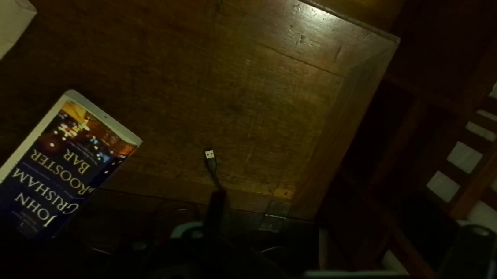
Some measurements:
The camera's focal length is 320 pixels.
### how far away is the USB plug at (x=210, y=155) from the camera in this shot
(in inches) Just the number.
19.2

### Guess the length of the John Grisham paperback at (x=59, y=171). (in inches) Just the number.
7.8

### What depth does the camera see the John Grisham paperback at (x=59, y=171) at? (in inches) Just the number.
16.2

